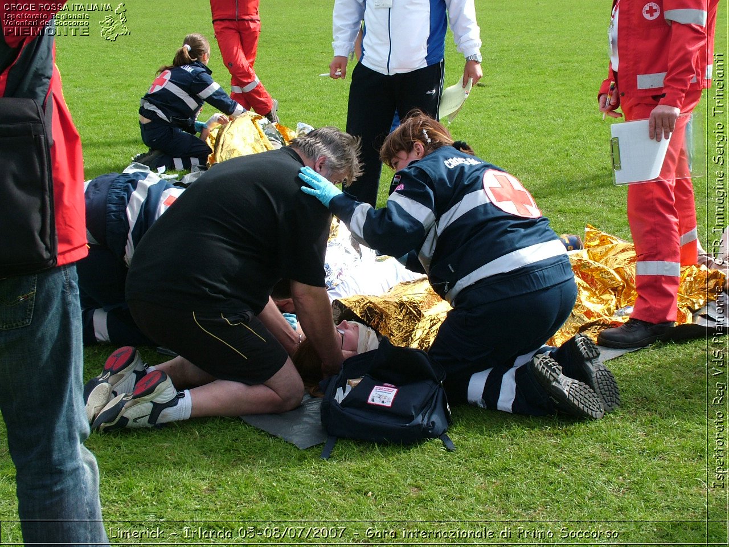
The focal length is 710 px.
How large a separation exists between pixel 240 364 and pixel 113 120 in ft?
25.4

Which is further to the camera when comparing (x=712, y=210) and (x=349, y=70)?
(x=349, y=70)

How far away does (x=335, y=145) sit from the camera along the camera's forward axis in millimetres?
3293

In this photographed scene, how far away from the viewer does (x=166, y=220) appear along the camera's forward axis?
3080mm

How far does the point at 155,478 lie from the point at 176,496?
6.1 inches

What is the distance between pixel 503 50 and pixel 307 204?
44.0 ft

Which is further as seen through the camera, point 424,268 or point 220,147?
point 220,147

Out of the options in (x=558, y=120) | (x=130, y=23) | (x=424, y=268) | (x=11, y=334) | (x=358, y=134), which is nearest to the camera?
(x=11, y=334)

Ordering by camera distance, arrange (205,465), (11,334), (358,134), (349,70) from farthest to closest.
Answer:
(349,70) → (358,134) → (205,465) → (11,334)

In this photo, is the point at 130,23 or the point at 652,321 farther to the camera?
the point at 130,23

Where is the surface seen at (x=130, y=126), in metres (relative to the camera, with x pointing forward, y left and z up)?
(9.41, 3.08, 1.93)

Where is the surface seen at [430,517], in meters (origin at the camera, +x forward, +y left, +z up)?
(2.47, -0.23, -0.84)

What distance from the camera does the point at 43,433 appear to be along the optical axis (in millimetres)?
1751

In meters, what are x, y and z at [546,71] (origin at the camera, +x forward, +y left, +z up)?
(13.09, -3.33, 3.70)

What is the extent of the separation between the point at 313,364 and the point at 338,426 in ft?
1.96

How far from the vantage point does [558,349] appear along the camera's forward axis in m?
3.26

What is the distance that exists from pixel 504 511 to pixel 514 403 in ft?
2.18

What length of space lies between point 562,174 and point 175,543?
5.59 metres

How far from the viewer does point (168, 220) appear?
306 cm

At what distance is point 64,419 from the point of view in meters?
1.78

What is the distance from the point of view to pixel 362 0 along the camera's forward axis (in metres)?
5.11

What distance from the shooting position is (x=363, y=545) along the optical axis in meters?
2.35

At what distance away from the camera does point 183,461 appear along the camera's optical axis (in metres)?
2.79
